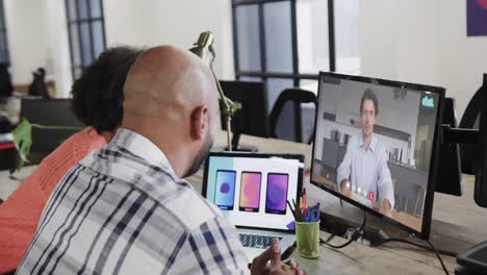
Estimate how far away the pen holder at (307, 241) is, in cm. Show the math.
Edges: (308, 221), (308, 258)
Physical size ≈ 9.6 cm
Size in the image = 258 - 221 = 37 px
Focal length ≈ 570 px
Depth = focal length * physical size / size in the image = 570 * 9.6 / 37 = 147.9 cm
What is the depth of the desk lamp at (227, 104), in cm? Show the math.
Edges: (193, 44), (232, 148)
Physical size ≈ 37.1 cm
Size in the image = sqrt((232 - 193)^2 + (148 - 44)^2) = 111 px
Depth = focal length * physical size / size in the image = 570 * 37.1 / 111 = 190.5 cm
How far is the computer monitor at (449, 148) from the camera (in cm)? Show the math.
Edges: (449, 97), (448, 194)
Physical size ≈ 28.8 cm
Size in the image = sqrt((449 - 448)^2 + (194 - 97)^2) = 97 px
Depth = focal length * physical size / size in the image = 570 * 28.8 / 97 = 169.2 cm
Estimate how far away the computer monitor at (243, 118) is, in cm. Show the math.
Edges: (223, 80), (236, 150)
Physical size ≈ 36.0 cm
Size in the image = sqrt((236 - 223)^2 + (150 - 80)^2) = 71 px
Depth = focal length * physical size / size in the image = 570 * 36.0 / 71 = 289.0 cm
